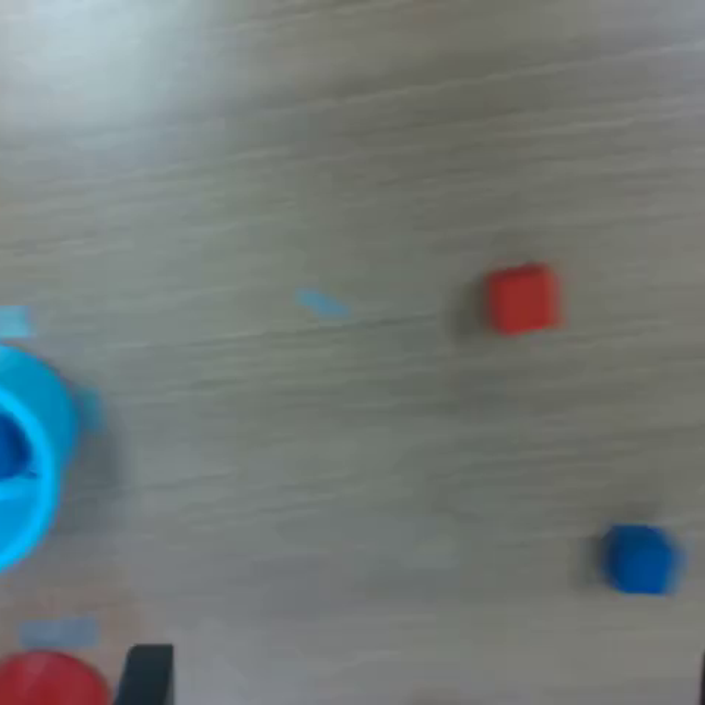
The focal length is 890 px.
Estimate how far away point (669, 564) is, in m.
0.44
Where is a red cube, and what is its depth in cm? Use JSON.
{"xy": [523, 293], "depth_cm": 40.2}
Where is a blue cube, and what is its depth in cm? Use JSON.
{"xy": [641, 554], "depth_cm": 43.5}
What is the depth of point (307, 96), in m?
0.41
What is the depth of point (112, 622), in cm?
49.2
